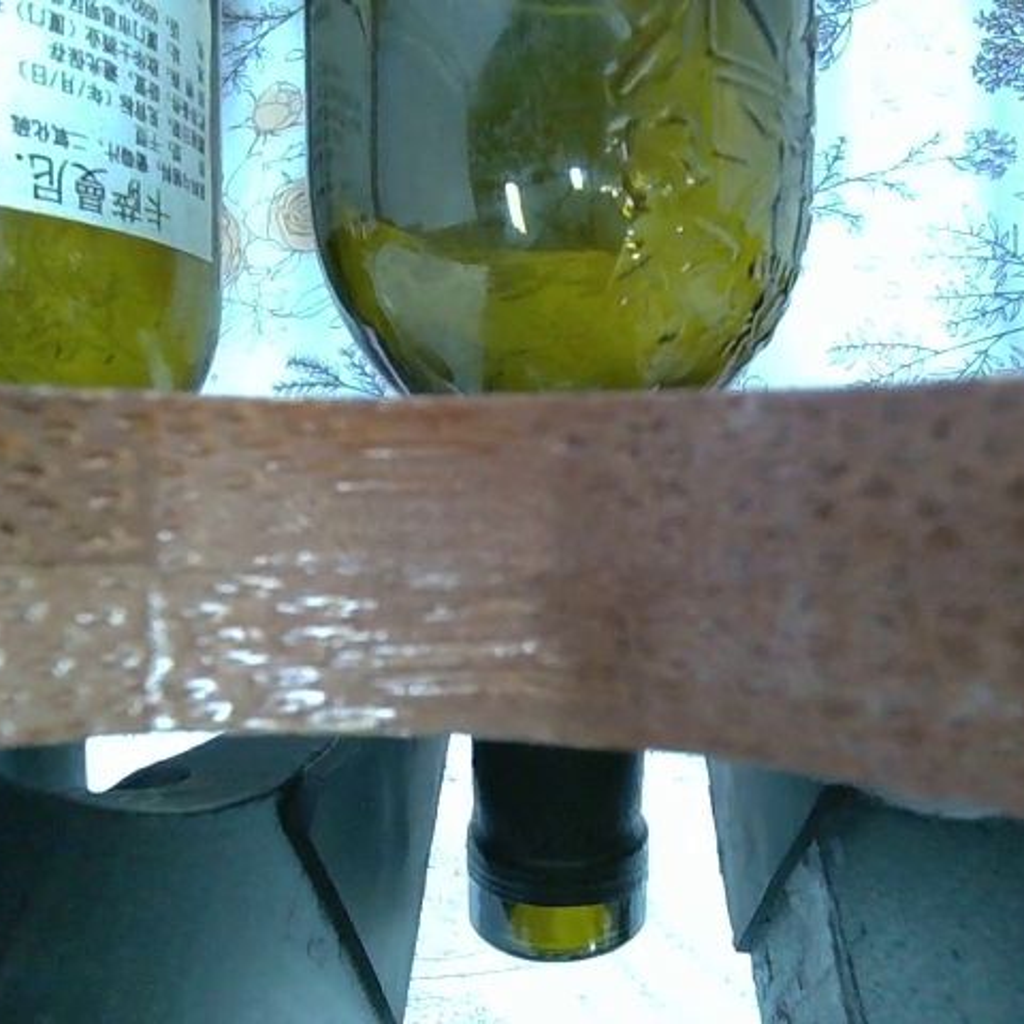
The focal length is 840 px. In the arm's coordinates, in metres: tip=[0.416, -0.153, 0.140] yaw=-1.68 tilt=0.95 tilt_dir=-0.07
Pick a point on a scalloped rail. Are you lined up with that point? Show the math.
Scalloped rail: pixel (336, 564)
Where the gripper would land if lowered straight down: (572, 627)
Error right in the picture ≈ -0.011 m
Error up in the picture ≈ 0.009 m
Picture right, in the arm's axes = (cos(yaw), sin(yaw)) = (cos(-1.68), sin(-1.68)) = (-0.109, -0.994)
Picture up, in the arm's axes = (-sin(yaw), cos(yaw)) = (0.994, -0.109)
Move = error right * picture right + error up * picture up = -0.011 * (-0.109, -0.994) + 0.009 * (0.994, -0.109) = (0.010, 0.010) m
New position = tip + move = (0.416, -0.153) + (0.010, 0.010) = (0.426, -0.143) m
Distance to move = sqrt(0.010^2 + 0.010^2) = 0.014 m
Lined up (within 0.02 m)? 0.014 < 0.02, so yes
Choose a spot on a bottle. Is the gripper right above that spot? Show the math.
Bottle: pixel (56, 118)
Where the gripper would land if lowered straight down: (572, 627)
Error right in the picture ≈ -0.068 m
Error up in the picture ≈ 0.070 m
Picture right, in the arm's axes = (cos(yaw), sin(yaw)) = (cos(-1.68), sin(-1.68)) = (-0.109, -0.994)
Picture up, in the arm's axes = (-sin(yaw), cos(yaw)) = (0.994, -0.109)
Move = error right * picture right + error up * picture up = -0.068 * (-0.109, -0.994) + 0.070 * (0.994, -0.109) = (0.077, 0.060) m
New position = tip + move = (0.416, -0.153) + (0.077, 0.060) = (0.493, -0.093) m
Distance to move = sqrt(0.077^2 + 0.060^2) = 0.098 m
Lined up (within 0.02 m)? 0.098 >= 0.02, so no
